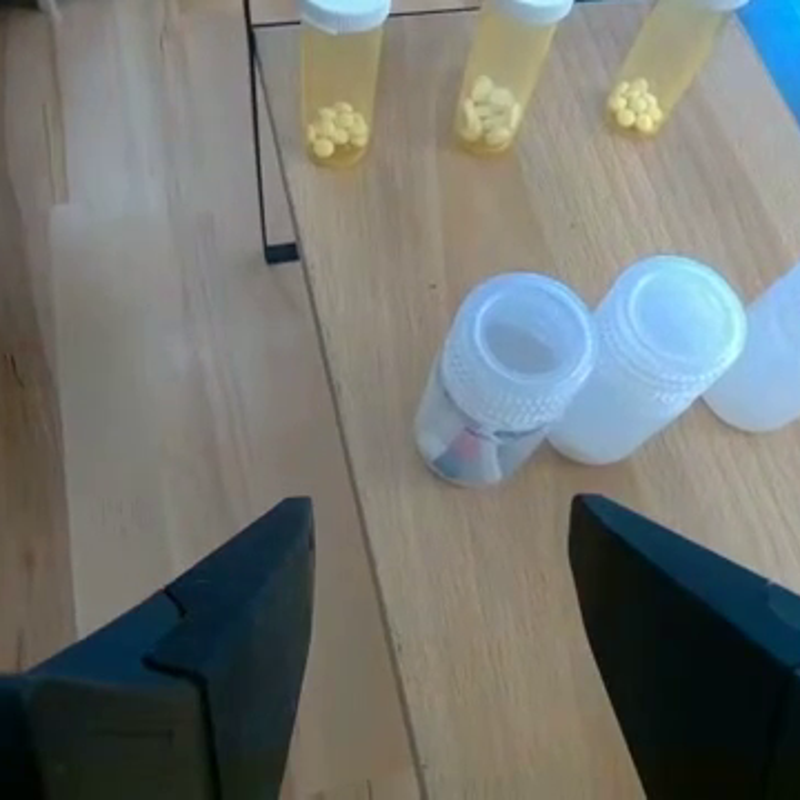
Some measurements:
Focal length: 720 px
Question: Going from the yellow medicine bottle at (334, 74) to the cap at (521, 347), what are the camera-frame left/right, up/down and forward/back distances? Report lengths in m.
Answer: 0.044 right / 0.085 down / 0.059 back

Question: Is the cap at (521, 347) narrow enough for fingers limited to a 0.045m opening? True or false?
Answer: True.

